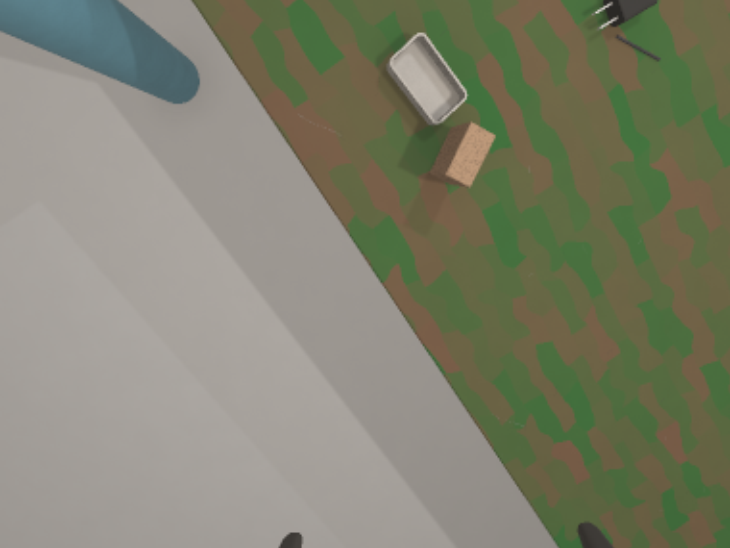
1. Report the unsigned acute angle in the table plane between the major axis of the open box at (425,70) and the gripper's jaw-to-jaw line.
About 51 degrees.
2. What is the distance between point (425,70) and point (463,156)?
About 4 inches.
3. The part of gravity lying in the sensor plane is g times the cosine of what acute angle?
About 77 degrees.
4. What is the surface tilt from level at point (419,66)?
About 1 degree.
